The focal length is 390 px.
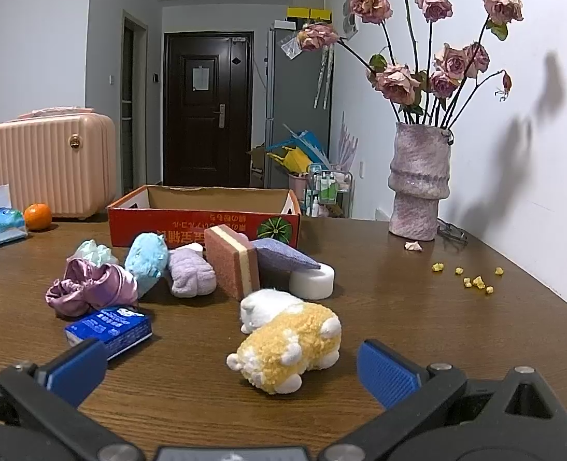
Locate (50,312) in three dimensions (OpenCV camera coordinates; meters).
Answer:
(-0.278, 0.098, 0.395)

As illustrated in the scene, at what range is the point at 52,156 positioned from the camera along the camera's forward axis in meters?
0.720

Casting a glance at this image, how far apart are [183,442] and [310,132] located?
2.925 metres

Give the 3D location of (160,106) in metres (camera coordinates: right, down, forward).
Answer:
(-1.606, -1.689, 4.825)

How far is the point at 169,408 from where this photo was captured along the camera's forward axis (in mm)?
280

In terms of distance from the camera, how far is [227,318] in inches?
17.07

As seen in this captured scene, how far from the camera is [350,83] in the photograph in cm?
250.1

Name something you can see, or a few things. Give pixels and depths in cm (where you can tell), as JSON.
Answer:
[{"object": "open red cardboard box", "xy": [204, 219]}, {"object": "yellow-and-white plush toy", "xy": [287, 351], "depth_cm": 29.9}, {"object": "pink-and-cream sponge", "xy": [232, 268], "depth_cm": 46.0}]

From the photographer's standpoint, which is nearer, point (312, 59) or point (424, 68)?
point (424, 68)

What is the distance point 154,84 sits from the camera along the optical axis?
14.916 ft

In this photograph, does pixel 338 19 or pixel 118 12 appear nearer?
pixel 338 19

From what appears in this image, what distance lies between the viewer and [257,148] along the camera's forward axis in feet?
16.060

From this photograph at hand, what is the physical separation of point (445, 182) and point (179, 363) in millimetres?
653

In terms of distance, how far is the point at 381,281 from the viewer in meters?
0.571

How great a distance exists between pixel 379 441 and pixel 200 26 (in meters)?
5.365

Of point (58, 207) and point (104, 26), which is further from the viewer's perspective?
point (104, 26)

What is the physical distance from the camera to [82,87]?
2.630 metres

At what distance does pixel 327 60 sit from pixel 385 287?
300.7 cm
